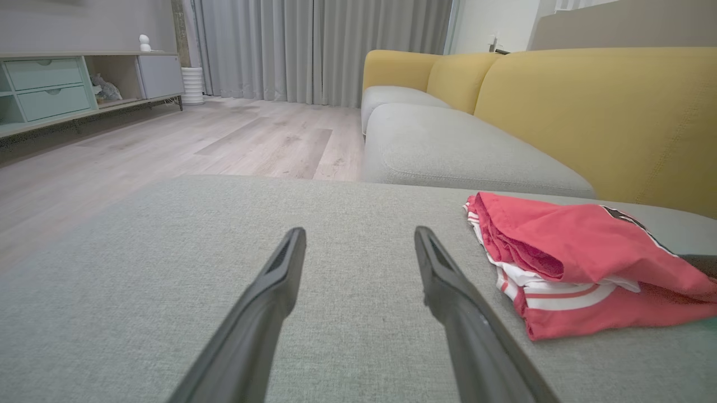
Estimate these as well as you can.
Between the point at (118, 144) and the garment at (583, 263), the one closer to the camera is the garment at (583, 263).
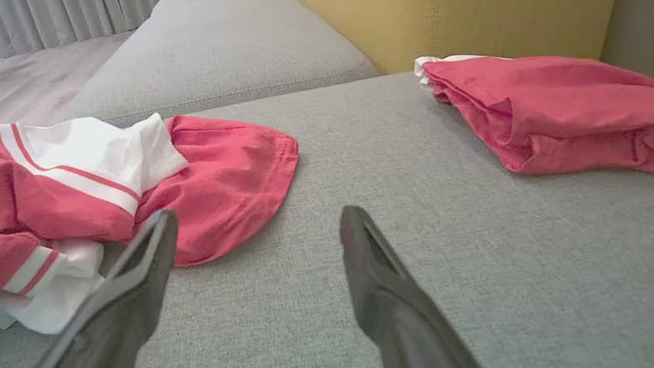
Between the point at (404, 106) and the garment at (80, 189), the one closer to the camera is the garment at (80, 189).
